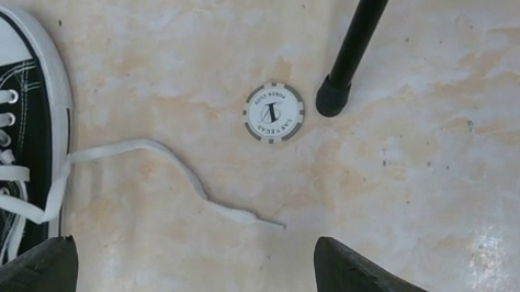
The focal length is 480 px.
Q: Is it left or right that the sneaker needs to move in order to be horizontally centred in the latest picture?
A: Right
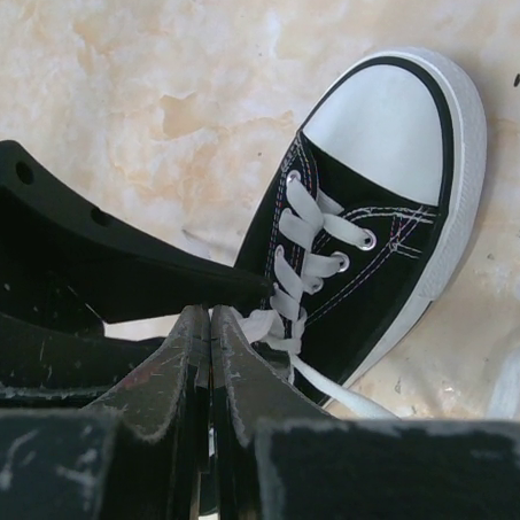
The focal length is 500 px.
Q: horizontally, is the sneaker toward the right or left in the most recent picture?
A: Right
